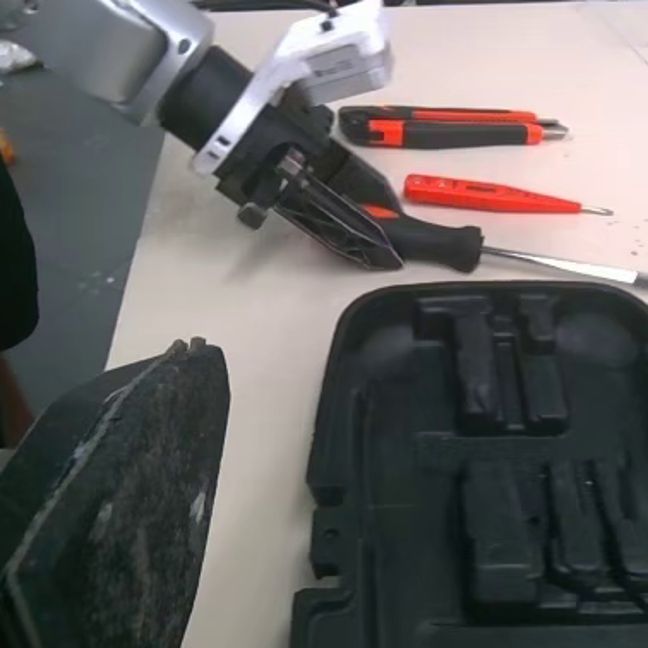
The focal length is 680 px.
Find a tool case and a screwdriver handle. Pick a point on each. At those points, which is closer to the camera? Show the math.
Tool case: pixel (561, 518), depth ≈ 22.5 cm
Screwdriver handle: pixel (451, 247), depth ≈ 35.2 cm
Depths: 22.5 < 35.2
Closer to the camera: tool case
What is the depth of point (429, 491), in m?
0.248
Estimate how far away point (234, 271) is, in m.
0.357
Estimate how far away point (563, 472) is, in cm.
24.1
